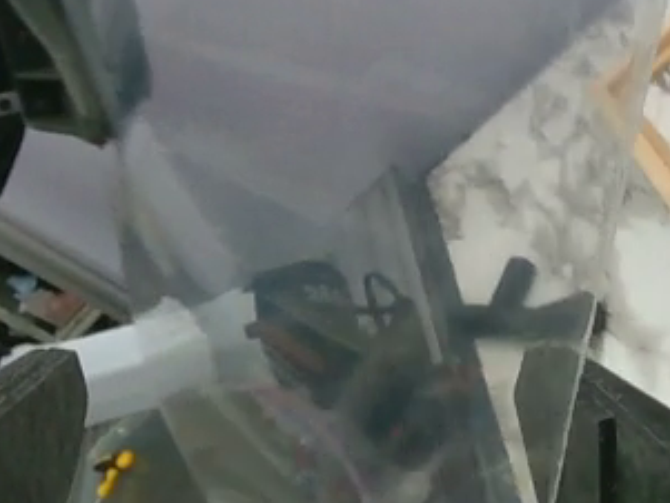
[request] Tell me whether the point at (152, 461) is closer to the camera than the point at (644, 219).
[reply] no
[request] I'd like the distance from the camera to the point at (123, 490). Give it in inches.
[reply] It's 38.5 inches away.
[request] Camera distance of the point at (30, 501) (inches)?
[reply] Maybe 4.6 inches.
